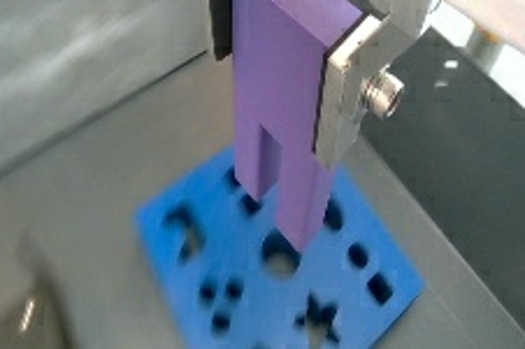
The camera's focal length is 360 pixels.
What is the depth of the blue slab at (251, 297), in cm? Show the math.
Physical span ≈ 22.5 cm
Endpoints: (185, 345), (371, 212)
Span in pixels = √((371 − 185)² + (345 − 212)²) = 229 px
Depth = focal length × physical span ÷ span in pixels = 360 × 22.5 ÷ 229 = 35.4 cm
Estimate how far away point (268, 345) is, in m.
0.344
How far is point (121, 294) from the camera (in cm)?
41.3
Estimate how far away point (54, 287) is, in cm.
40.0
